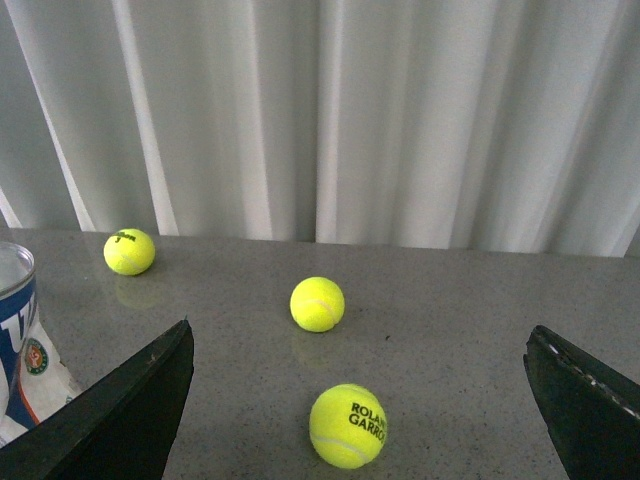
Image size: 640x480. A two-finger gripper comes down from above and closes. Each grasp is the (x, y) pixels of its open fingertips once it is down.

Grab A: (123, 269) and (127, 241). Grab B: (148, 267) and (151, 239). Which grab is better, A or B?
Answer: A

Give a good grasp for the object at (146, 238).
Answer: [[98, 255], [158, 253]]

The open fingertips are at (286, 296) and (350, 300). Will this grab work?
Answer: Yes

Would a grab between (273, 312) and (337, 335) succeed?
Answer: No

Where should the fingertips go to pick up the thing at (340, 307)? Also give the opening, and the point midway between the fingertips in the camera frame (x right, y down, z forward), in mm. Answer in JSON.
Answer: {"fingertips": [[280, 309], [353, 305]], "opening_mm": 90, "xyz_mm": [-4, 77, 491]}

